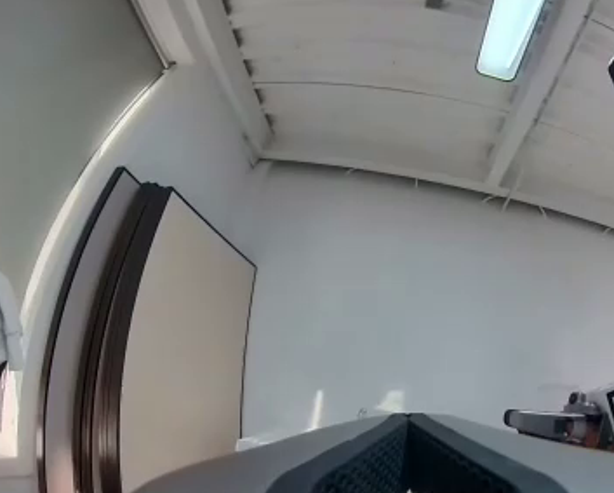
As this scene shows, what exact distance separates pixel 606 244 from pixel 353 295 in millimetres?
2343

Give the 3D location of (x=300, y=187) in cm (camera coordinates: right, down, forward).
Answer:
(-7.0, -51.7, 239.8)

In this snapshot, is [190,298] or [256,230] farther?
[256,230]

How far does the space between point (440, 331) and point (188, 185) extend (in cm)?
198.8

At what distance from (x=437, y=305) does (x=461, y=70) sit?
156.1 centimetres

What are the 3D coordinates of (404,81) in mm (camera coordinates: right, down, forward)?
(559, -1125, 1565)

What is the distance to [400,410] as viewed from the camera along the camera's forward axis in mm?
1356

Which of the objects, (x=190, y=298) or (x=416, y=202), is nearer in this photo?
(x=190, y=298)

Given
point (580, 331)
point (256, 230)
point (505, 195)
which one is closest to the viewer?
point (580, 331)

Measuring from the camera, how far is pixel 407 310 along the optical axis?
1.639 m

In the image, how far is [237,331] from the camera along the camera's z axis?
178.1 cm

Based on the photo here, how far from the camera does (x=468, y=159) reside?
1.836m

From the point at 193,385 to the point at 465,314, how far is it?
1.707 metres

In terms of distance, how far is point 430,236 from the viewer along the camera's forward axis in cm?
185.3

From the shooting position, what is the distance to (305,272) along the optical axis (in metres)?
1.990

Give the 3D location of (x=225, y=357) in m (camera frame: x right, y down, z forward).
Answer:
(-0.535, 0.662, 1.610)

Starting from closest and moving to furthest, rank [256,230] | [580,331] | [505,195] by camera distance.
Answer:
[580,331]
[505,195]
[256,230]

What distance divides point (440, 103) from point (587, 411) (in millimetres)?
1934

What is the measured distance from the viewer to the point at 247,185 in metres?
2.481

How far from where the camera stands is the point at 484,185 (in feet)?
5.677

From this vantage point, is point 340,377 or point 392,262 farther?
point 392,262

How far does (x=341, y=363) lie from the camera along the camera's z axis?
5.282ft

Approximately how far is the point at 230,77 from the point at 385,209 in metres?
1.529
